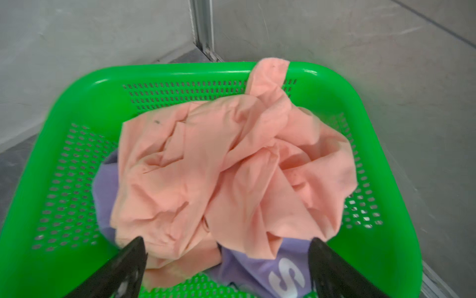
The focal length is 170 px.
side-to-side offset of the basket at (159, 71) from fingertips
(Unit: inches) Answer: 3.4 inches to the left
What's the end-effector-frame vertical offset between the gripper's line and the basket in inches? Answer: 3.0 inches up
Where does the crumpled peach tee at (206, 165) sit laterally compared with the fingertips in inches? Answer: 0.9 inches to the left
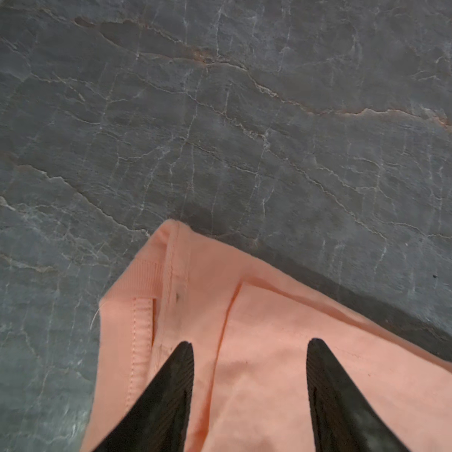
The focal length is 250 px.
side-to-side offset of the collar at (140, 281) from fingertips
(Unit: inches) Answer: 2.1 inches to the left
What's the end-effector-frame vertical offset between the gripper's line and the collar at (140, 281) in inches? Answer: 0.2 inches up
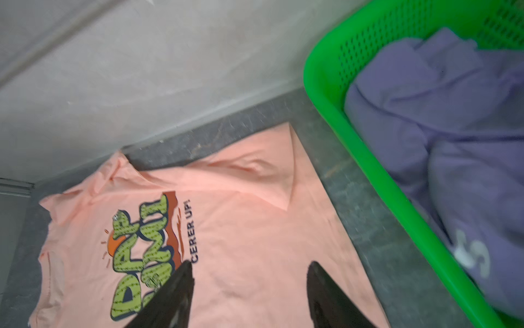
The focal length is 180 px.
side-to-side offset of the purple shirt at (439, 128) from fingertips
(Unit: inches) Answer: 9.3 inches to the right
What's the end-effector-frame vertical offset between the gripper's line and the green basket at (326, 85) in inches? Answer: 2.5 inches up
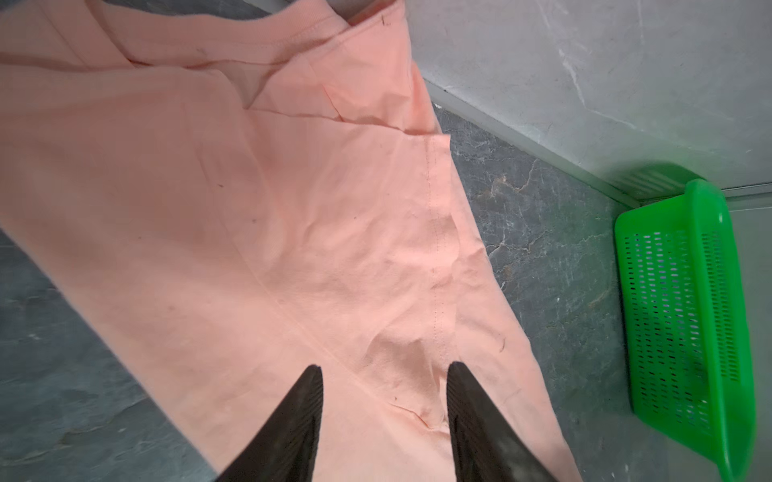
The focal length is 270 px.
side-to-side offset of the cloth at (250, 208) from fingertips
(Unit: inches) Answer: 3.1 inches to the left
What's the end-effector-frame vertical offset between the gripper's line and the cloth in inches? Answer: 1.0 inches up
